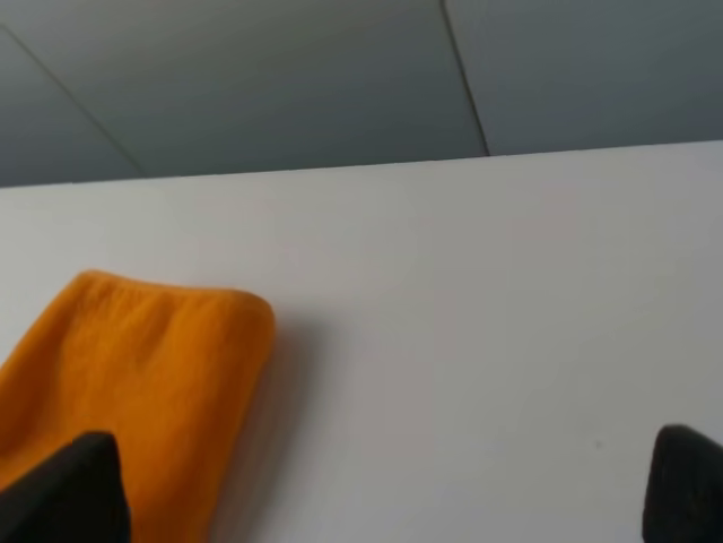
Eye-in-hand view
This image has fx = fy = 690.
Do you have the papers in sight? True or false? False
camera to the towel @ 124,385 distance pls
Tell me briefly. The camera is separated from the towel @ 124,385 by 428 mm.
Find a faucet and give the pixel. I don't see a faucet.
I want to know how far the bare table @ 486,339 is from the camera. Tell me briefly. The distance between the lens and the bare table @ 486,339 is 410 mm.
